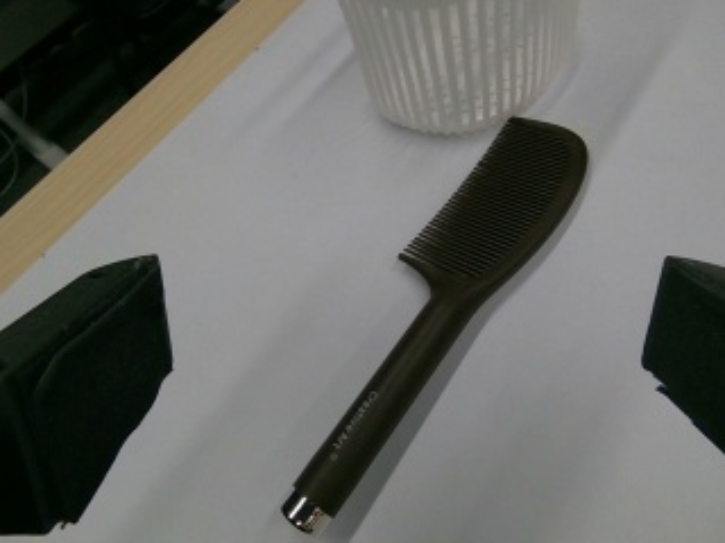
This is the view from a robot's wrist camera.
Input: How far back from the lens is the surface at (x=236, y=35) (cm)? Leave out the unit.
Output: 41.3
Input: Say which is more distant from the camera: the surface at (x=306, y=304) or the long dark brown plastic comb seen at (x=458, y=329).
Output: surface at (x=306, y=304)
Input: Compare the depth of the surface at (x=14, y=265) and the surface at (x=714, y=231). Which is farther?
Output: surface at (x=14, y=265)
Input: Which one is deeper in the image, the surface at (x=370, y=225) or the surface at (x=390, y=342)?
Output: surface at (x=370, y=225)
